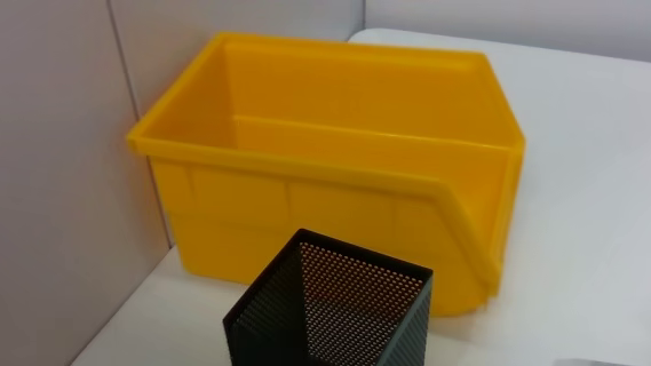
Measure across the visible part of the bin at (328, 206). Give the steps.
Real span ~ 24.2 cm
Edges: (133, 129), (516, 194)
Apparent span = sqrt((516 - 133)**2 + (194 - 129)**2) = 388 px
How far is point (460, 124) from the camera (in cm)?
47.0
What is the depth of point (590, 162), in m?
0.552
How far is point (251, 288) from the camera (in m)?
0.323
